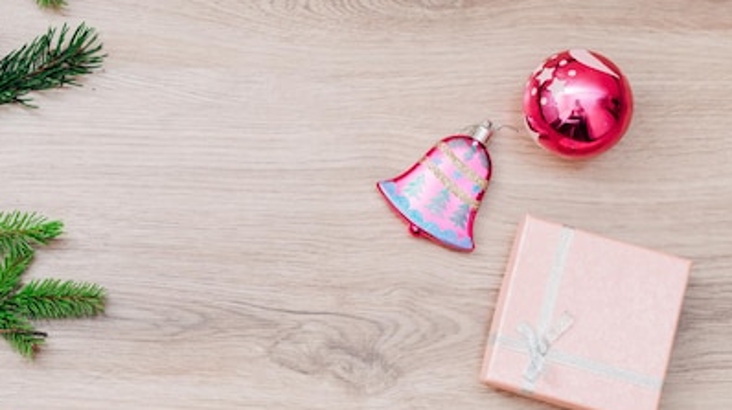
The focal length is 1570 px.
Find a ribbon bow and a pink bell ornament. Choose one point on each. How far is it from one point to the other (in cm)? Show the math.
Ribbon bow: pixel (541, 344), depth ≈ 82.0 cm
Pink bell ornament: pixel (446, 188), depth ≈ 82.9 cm
Offset in the image plane ≈ 9.5 cm
Depth offset = 82.9 - 82.0 = 0.9 cm
Straight-line distance = √(offset in the image plane² + depth offset²) = √(9.5² + 0.9²) = 9.5 cm
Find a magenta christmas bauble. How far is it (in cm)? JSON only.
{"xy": [578, 103], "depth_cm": 80.5}
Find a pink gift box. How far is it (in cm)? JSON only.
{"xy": [585, 322], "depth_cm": 82.1}
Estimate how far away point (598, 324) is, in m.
0.820
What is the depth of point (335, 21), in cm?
84.5
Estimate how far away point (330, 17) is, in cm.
84.5
